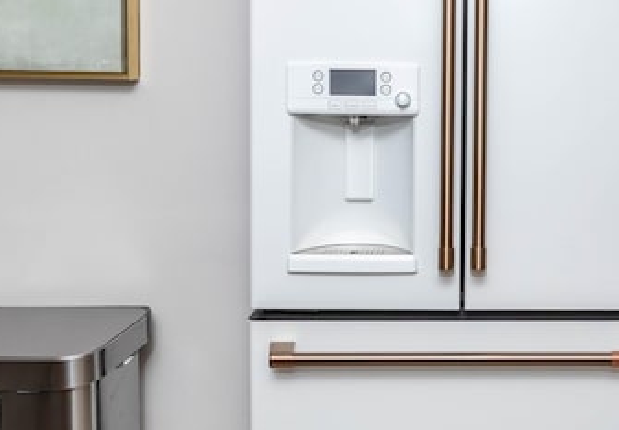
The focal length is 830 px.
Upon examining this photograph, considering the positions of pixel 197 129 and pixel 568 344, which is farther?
pixel 197 129

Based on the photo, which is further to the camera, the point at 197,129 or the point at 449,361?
the point at 197,129

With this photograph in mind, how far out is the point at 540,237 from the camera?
166 centimetres

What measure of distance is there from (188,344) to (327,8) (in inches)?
35.8

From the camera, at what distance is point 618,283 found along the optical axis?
1669mm

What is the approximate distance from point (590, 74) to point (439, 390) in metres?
0.69

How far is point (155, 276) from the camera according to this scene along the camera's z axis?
2025 mm

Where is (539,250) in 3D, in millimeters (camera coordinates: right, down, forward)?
(458, 70, 1663)

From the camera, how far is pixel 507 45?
5.30ft

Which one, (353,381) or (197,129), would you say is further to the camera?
(197,129)

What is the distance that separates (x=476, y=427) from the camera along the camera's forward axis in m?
1.68

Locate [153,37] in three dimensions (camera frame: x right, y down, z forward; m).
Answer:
(-0.38, -0.43, 1.96)

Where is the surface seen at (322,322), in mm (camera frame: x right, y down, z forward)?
(26, 210, 1662)

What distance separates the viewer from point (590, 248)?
5.45 feet

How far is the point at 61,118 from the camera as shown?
197 centimetres

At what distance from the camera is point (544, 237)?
166cm

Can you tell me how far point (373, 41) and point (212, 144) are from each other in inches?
21.7

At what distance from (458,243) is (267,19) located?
58 centimetres

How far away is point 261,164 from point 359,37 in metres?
0.32

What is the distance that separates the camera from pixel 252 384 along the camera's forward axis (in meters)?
1.68

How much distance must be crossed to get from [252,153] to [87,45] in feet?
1.84
